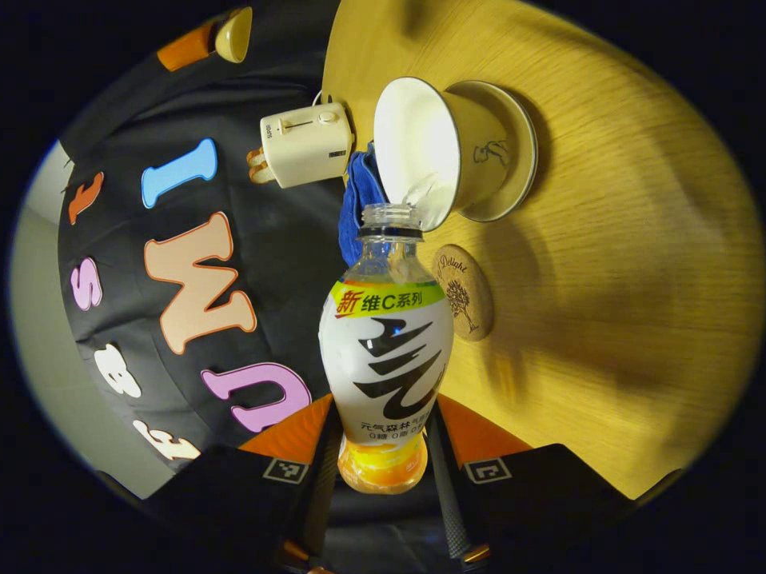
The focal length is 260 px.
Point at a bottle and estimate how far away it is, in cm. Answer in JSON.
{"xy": [384, 320], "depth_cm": 8.2}
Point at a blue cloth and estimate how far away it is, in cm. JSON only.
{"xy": [364, 190], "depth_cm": 28.7}
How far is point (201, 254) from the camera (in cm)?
55.1
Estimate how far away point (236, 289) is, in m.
0.575
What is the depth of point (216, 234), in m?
0.561
